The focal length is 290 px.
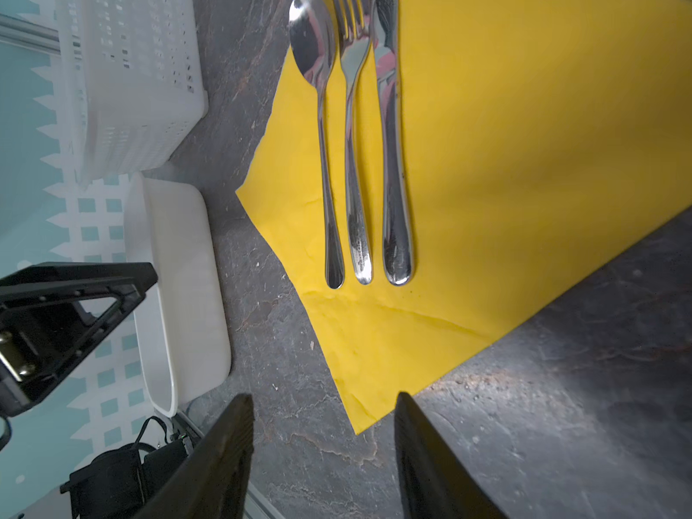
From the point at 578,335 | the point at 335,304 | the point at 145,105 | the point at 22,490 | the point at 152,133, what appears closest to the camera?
the point at 578,335

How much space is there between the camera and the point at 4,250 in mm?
508

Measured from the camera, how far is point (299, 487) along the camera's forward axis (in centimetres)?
24.9

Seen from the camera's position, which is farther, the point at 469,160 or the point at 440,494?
the point at 469,160

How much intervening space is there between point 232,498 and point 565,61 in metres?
0.162

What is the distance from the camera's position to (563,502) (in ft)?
0.391

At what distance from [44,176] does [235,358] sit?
0.624 m

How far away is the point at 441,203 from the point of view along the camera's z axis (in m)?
0.135

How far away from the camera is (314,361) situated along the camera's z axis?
0.216 metres

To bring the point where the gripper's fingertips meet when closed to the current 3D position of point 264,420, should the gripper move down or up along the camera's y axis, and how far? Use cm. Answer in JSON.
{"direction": "down", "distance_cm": 9.8}

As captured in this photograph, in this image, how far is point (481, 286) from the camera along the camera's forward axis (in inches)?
5.01

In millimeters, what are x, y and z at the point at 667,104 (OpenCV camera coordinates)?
(90, -41, 88)

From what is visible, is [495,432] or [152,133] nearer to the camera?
[495,432]

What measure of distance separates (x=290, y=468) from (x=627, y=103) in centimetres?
30.0

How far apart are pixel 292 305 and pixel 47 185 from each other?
695 mm

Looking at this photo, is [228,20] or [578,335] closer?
[578,335]

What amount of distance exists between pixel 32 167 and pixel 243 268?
633 mm

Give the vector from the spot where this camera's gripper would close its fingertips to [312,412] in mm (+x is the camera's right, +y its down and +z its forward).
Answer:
(-18, 62, 129)

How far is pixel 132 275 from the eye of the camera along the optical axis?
7.66 inches

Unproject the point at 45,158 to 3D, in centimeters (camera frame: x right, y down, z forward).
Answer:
(-63.7, -20.0, 55.6)

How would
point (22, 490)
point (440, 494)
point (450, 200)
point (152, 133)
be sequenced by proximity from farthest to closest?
1. point (22, 490)
2. point (152, 133)
3. point (450, 200)
4. point (440, 494)

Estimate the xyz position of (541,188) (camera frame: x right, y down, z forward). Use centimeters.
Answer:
(6.9, -2.4, 10.9)

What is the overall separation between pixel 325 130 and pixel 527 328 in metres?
0.144

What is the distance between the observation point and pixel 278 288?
0.240 meters

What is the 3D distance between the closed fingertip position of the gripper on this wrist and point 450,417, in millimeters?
80

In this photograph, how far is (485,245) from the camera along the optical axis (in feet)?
0.407

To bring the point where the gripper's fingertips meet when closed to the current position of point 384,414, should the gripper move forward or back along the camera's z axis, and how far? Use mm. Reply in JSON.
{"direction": "forward", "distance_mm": 67}
